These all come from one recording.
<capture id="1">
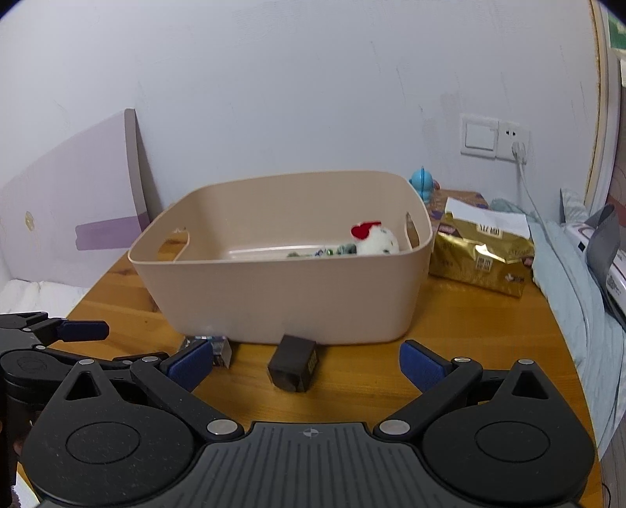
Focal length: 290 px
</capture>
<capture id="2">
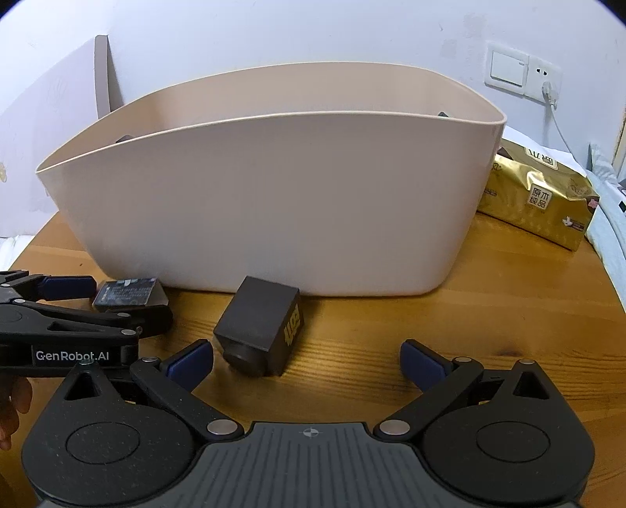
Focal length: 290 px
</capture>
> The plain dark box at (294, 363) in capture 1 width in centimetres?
4.1 centimeters, roughly.
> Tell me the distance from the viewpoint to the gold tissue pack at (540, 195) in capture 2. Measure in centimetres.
That's 18.8 centimeters.
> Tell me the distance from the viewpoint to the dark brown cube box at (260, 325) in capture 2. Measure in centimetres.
13.9 centimeters.
